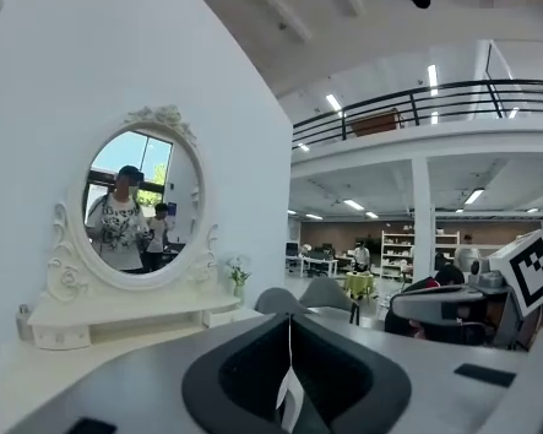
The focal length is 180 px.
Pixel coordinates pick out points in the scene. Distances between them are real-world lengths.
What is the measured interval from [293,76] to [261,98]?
14.212 ft

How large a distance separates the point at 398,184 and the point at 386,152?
1.362 meters

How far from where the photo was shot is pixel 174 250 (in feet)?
2.403

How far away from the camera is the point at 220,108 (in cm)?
88.5

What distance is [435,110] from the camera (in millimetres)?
2269

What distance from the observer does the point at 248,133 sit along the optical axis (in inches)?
41.25

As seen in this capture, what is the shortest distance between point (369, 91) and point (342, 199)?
2949 millimetres

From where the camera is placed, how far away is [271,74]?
4295mm

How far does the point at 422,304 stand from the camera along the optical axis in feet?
0.480

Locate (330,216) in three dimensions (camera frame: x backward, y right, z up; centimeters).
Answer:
(-554.8, 181.9, 2.5)

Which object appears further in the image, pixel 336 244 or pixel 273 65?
pixel 336 244

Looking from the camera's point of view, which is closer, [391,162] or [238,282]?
[238,282]

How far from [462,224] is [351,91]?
497.7cm

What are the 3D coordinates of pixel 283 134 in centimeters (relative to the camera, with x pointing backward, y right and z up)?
(-133.3, 8.5, 62.5)

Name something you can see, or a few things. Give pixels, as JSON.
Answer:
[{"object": "mirror", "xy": [132, 218]}]

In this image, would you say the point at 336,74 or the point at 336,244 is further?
the point at 336,244

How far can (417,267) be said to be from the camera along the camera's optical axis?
6.649 ft

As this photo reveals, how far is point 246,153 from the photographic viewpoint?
1036 millimetres
